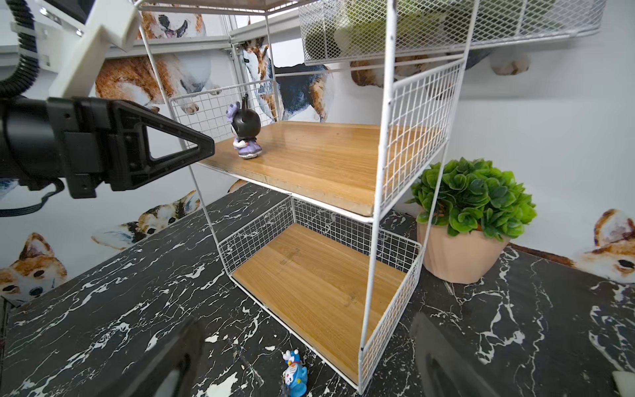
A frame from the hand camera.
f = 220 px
### left/right distance from the fingertips to the rack at (384, 137)
Measure in meters. Format: JSON Use signs: + is left.
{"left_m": -0.040}

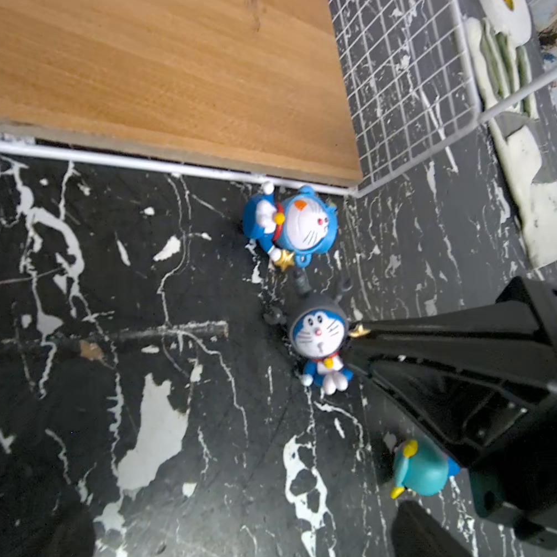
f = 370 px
### left/right distance from the fingertips to the grey-hooded blue-and-white figurine at (320, 339)
Measure in meters. Format: JSON Use signs: + is left.
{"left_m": -0.033}

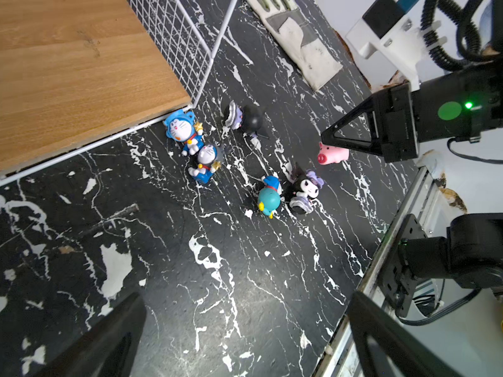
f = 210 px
### left/right distance from the fingertips to the pink pig at (332, 155)
Measure in meters. Format: JSON Count left as positive.
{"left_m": -0.113}

